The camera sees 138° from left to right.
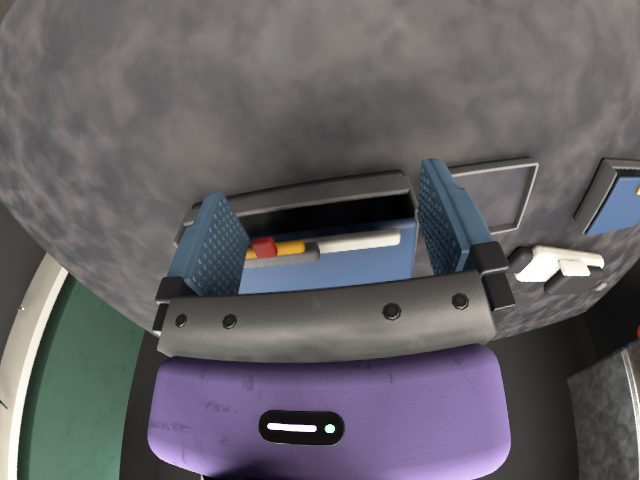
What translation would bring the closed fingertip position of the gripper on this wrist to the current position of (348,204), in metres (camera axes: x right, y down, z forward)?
(0.020, -0.009, 0.075)

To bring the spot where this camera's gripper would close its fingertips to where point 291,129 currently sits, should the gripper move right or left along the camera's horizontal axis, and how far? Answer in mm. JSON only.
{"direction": "left", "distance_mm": 21}

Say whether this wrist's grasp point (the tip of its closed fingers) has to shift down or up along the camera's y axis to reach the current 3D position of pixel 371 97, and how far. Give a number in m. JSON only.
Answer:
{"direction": "up", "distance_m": 0.071}

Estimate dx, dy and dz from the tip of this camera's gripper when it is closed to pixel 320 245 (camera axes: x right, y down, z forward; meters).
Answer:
(-0.002, 0.022, 0.029)

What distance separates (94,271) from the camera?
1.054 ft

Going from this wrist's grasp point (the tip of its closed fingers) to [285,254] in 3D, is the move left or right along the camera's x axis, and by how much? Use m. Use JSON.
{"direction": "left", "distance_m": 0.022}

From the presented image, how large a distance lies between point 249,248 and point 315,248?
38mm

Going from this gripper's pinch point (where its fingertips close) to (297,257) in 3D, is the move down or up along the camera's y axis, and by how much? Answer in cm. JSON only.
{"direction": "down", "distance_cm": 2.9}

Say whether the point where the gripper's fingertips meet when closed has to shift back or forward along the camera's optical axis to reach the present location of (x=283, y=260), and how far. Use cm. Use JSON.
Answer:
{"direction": "forward", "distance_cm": 2.5}

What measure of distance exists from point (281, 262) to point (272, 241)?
0.024 m

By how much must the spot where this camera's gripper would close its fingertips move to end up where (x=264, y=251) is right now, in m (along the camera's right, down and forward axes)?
(-0.031, 0.025, 0.008)

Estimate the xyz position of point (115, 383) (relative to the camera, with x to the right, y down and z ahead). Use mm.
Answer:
(-1008, 707, 895)

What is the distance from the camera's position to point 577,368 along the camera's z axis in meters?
1.093

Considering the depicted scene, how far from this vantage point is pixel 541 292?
14.16 inches

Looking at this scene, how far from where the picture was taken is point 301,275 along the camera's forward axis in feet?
0.639

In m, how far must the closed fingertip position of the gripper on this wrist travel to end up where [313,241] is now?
0.036

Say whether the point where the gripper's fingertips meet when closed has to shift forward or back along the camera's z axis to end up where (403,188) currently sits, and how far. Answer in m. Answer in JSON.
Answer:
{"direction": "forward", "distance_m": 0.041}

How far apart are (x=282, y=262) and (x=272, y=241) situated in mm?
24

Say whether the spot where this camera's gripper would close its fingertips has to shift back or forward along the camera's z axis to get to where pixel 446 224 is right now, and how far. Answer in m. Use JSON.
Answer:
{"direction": "back", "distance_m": 0.043}

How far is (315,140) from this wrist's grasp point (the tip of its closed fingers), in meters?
0.066
